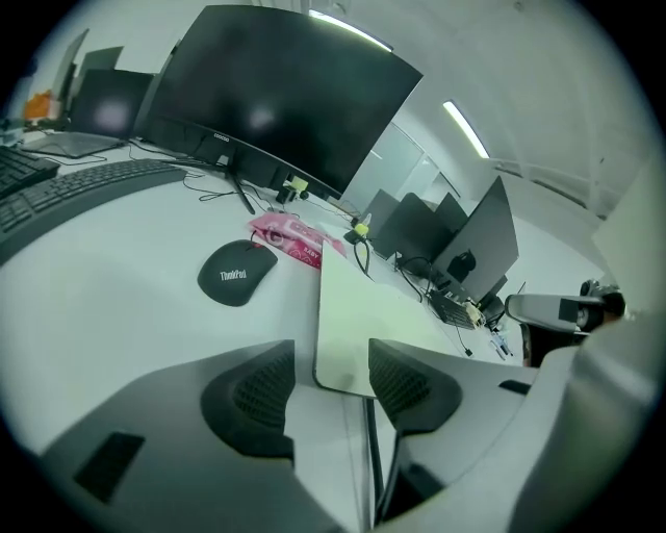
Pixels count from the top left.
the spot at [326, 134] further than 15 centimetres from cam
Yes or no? Yes.
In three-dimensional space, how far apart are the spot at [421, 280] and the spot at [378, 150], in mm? 2813 millimetres.
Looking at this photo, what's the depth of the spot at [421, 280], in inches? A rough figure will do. 25 inches.
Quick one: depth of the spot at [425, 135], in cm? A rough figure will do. 228 centimetres.
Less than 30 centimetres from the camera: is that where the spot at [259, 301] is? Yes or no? Yes.
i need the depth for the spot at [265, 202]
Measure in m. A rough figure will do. 0.39 metres.
